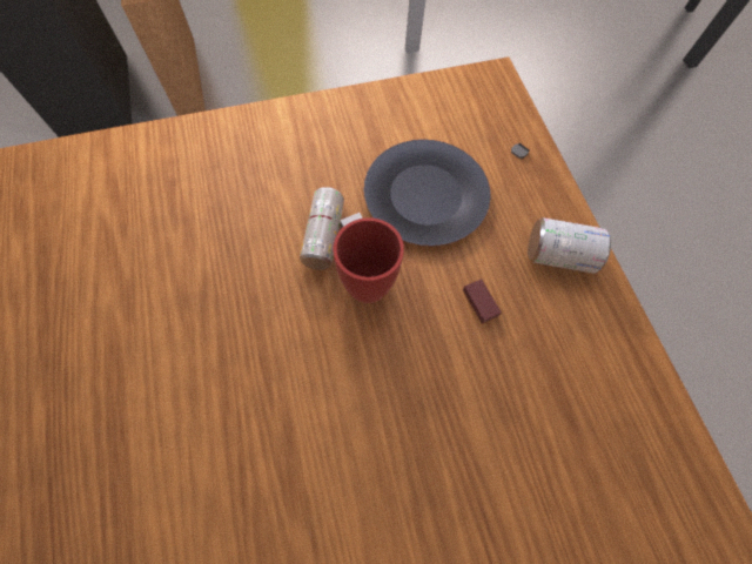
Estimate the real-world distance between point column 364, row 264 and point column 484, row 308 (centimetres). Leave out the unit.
20.7
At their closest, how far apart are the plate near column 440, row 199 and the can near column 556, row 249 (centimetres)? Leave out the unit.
8.1
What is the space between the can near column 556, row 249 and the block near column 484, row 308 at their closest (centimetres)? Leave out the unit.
8.9
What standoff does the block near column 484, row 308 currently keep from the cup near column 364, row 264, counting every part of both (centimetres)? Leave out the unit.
11.5
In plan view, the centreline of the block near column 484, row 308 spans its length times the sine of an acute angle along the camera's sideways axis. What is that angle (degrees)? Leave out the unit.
27
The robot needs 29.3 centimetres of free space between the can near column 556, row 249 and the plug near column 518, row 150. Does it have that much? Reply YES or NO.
NO
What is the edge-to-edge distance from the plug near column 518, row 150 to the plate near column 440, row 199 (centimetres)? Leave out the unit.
8.1
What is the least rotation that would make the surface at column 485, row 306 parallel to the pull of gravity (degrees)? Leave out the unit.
89
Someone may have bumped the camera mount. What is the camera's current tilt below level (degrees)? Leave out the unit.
66
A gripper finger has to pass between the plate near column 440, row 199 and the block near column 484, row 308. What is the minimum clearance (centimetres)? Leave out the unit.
7.8
